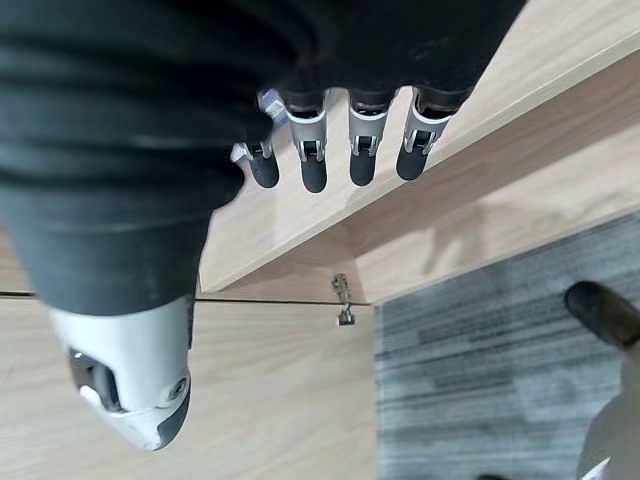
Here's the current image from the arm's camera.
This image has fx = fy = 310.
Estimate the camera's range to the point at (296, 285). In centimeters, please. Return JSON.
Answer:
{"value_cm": 51.7}
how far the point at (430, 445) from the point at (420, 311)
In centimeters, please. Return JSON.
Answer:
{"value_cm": 26.3}
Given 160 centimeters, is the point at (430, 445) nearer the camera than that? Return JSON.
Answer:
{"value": true}
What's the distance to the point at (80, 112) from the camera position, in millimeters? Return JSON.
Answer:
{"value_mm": 37}
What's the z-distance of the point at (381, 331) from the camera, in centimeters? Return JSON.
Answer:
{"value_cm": 72.4}
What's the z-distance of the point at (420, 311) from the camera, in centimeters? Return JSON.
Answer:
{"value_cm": 67.6}
